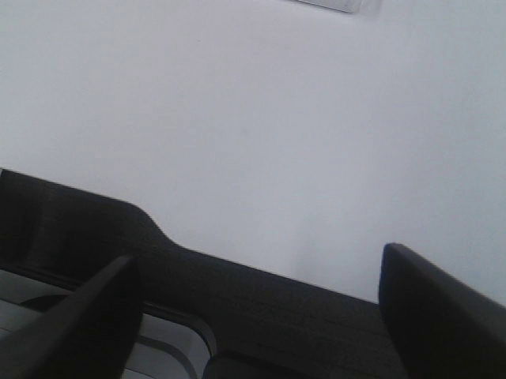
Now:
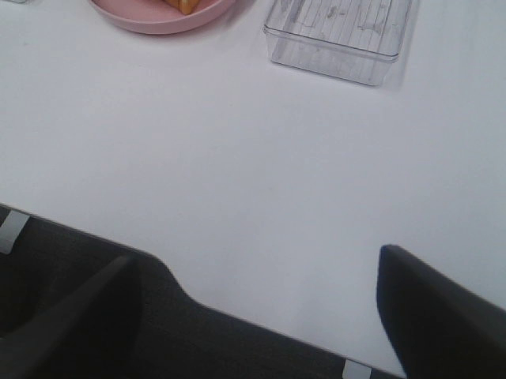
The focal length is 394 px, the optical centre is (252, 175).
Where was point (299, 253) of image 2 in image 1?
[273, 195]
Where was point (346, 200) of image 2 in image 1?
[319, 139]
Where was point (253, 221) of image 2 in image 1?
[227, 165]
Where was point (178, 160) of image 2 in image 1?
[145, 103]
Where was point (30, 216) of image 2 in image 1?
[3, 170]
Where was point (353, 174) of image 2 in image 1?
[327, 112]
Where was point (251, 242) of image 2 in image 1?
[225, 187]
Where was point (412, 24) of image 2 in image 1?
out of view
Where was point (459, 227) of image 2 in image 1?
[429, 161]
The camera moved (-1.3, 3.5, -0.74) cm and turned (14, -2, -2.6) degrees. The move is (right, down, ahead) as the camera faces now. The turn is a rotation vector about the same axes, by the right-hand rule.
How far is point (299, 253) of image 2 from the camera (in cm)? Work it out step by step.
Same point in image 1: (273, 195)
Lens distortion: small
Without the rotation = (273, 195) rotated by (-14, 2, 2.6) degrees = (285, 296)
Disparity in y = 296 - 253 = 43 px
Pixels from centre = 296 - 175 = 121 px
Depth = (focal length × move down - pixels from centre × move ahead) / disparity = (394 × 3.5 - 121 × (-0.74)) / 43 = (1379 - (-89.54)) / 43 = 1468.54 / 43 = 34.2 cm
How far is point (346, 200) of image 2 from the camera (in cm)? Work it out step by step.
Same point in image 1: (319, 139)
Lens distortion: small
Without the rotation = (319, 139) rotated by (-14, 2, 2.6) degrees = (333, 239)
Disparity in y = 239 - 200 = 39 px
Pixels from centre = 239 - 175 = 64 px
Depth = (focal length × move down - pixels from centre × move ahead) / disparity = (394 × 3.5 - 64 × (-0.74)) / 39 = (1379 - (-47.36)) / 39 = 1426.36 / 39 = 36.6 cm
